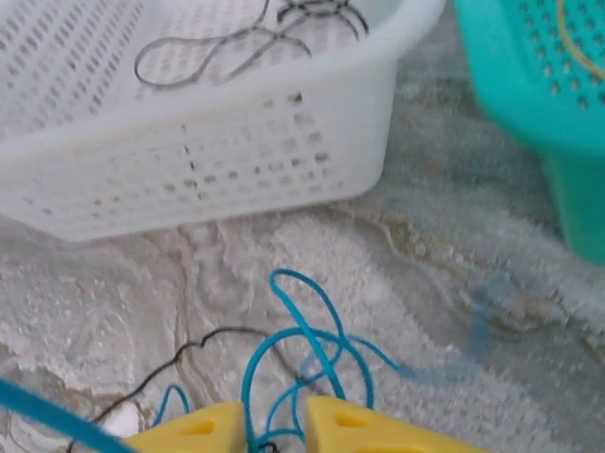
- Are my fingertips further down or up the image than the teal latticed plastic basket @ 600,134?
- down
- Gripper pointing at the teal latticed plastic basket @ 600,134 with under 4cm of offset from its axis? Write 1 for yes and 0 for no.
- 0
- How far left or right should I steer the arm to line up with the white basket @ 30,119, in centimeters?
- 14.9cm left
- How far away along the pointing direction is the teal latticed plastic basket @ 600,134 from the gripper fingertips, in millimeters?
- 30mm
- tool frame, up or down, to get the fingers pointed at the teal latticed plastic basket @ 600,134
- up
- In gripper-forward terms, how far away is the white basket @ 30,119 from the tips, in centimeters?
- 23.9cm
